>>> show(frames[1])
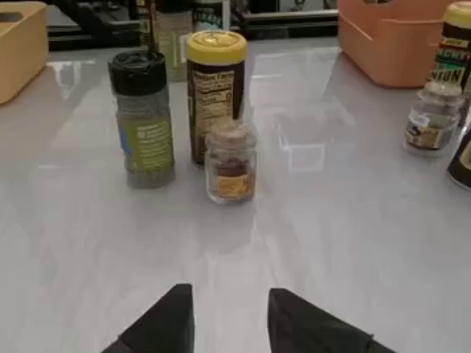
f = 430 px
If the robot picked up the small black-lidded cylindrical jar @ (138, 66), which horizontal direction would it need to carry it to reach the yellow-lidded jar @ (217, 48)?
right
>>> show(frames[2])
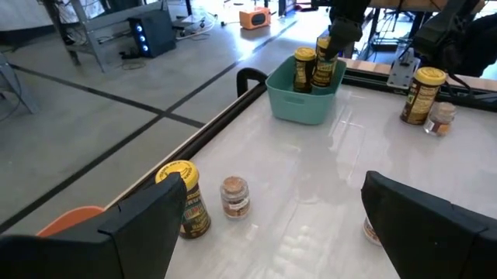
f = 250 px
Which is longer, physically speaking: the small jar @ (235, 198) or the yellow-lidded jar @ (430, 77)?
yellow-lidded jar
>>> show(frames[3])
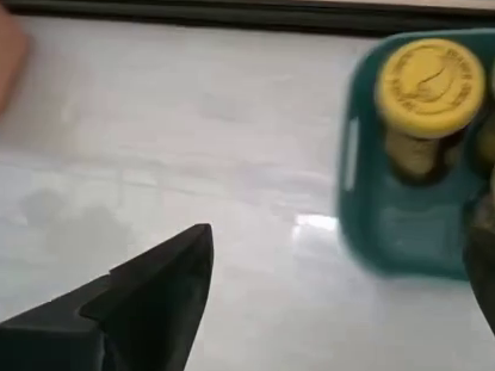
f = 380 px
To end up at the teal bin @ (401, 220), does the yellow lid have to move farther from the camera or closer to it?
farther
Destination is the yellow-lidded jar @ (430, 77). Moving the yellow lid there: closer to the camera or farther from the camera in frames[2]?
farther
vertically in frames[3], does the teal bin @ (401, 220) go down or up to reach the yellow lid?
up
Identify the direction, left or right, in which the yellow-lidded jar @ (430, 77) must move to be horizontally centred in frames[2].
left
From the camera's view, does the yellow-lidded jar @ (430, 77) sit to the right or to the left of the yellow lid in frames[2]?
right
